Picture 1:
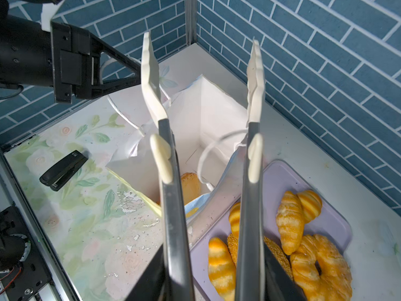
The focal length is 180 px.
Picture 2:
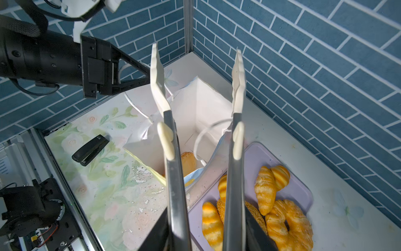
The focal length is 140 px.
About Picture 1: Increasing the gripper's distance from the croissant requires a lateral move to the left.
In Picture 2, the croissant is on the right.
